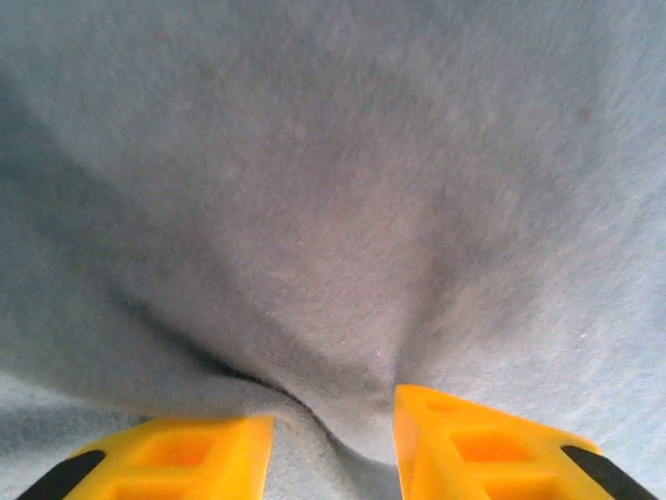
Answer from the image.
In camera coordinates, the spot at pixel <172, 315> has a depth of 7 centimeters.
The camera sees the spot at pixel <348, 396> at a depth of 9 centimeters.
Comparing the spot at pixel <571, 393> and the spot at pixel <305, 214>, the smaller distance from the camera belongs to the spot at pixel <305, 214>.
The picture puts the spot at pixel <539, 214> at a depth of 8 centimeters.
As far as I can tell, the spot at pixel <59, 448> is 8 centimeters from the camera.
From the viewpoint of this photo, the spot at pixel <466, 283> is 8 centimeters away.
